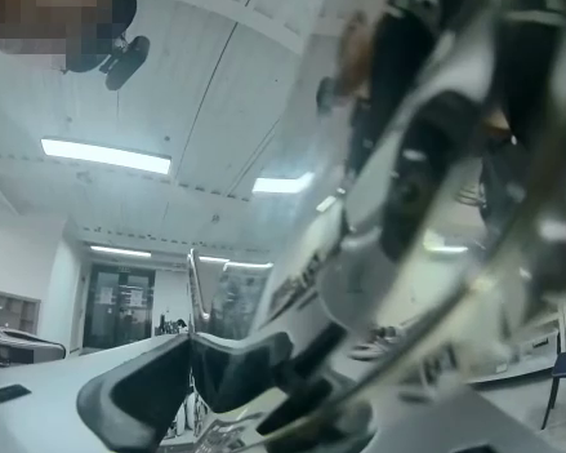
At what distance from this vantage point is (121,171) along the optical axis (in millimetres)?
1778

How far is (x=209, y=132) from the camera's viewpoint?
1.73 meters

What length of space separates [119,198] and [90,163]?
2.468 ft

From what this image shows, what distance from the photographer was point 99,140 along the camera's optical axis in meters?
1.33

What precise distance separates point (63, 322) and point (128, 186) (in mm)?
2981

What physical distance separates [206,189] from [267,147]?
101.9 centimetres

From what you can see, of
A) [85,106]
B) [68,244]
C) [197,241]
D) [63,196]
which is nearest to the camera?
[85,106]

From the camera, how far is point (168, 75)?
44.70 inches

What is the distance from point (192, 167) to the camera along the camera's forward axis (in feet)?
6.82

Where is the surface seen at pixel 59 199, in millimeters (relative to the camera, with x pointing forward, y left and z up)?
(1724, 3322, 497)

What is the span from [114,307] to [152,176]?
4.20 metres

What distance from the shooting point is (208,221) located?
3.25 metres

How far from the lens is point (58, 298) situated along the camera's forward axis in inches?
67.65

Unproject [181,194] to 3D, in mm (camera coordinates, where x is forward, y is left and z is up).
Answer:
(2453, 1406, 477)

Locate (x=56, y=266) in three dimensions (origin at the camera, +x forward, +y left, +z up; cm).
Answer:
(167.7, 346.5, -59.8)

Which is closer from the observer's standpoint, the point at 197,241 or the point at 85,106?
the point at 85,106

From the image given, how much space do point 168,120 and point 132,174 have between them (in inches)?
37.96

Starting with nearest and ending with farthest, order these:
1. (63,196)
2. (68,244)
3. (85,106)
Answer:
(85,106)
(63,196)
(68,244)

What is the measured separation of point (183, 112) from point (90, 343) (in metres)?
5.70

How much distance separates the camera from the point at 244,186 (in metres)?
2.61

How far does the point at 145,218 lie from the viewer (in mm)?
2769

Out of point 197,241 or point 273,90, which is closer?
point 273,90

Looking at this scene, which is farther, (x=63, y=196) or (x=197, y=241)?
(x=197, y=241)
